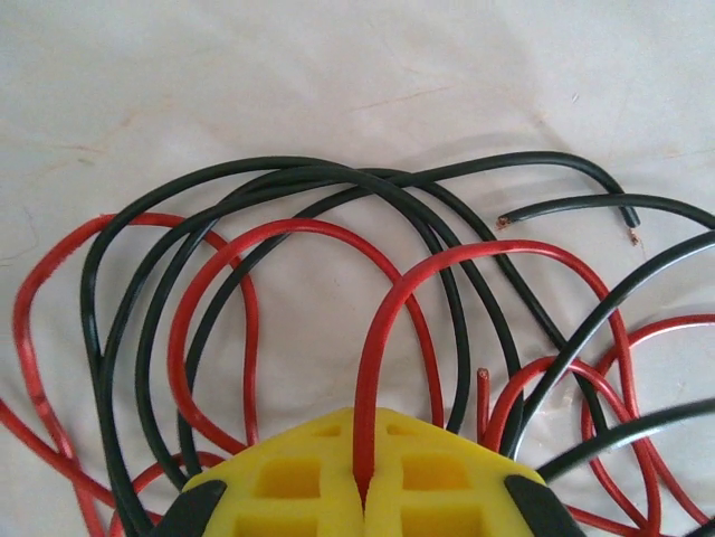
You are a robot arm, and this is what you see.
Question: The spot at pixel <136, 294> farther than the spot at pixel <506, 487> by? Answer in a sentence.
Answer: The spot at pixel <136, 294> is farther by 5.1 cm.

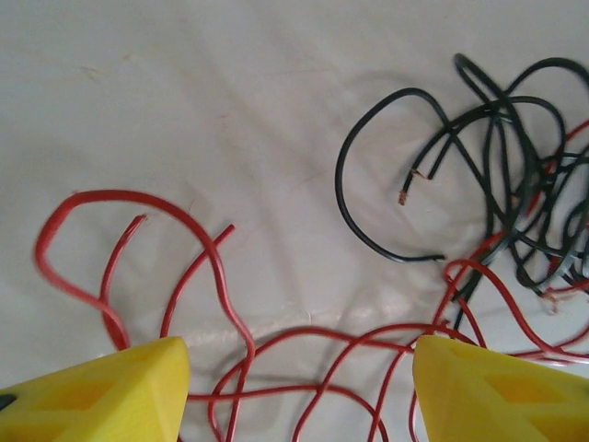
Question: The spot at pixel <368, 261> farther than the spot at pixel <83, 44> by? Answer in a sentence.
Answer: The spot at pixel <368, 261> is farther by 4.8 cm.

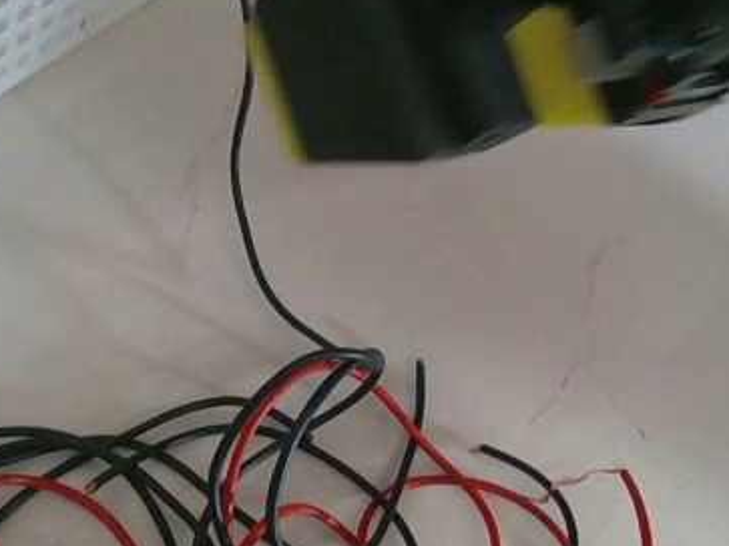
Question: The spot at pixel <537, 510> farther than the spot at pixel <659, 47> by? Answer in a sentence.
Answer: The spot at pixel <537, 510> is farther by 12.7 cm.

